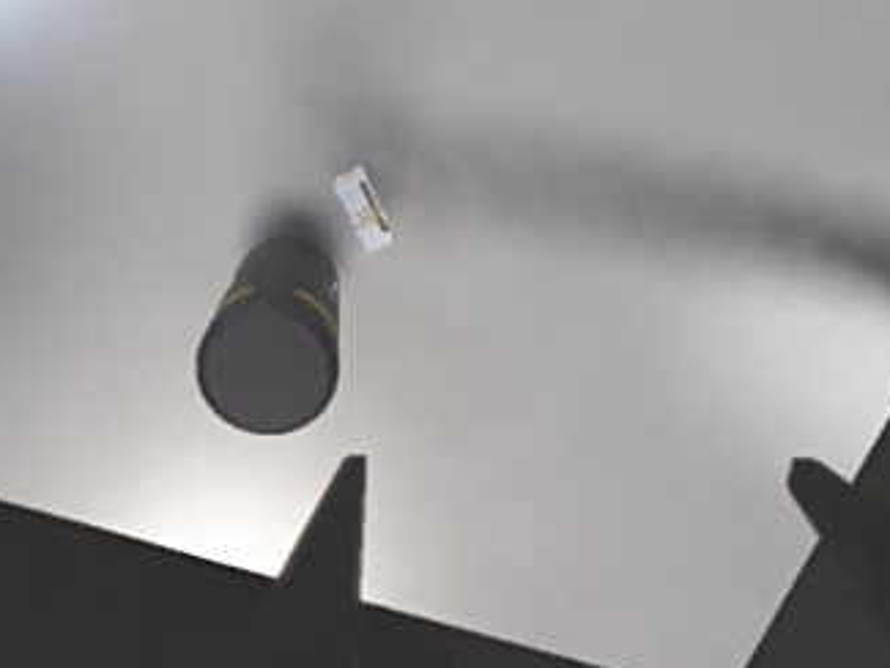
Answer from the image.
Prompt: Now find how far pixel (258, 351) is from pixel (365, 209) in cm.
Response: 10

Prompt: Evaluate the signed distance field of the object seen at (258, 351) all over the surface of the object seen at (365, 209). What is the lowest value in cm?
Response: 2

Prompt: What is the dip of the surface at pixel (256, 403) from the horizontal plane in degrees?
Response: 0

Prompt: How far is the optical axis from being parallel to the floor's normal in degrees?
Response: 19

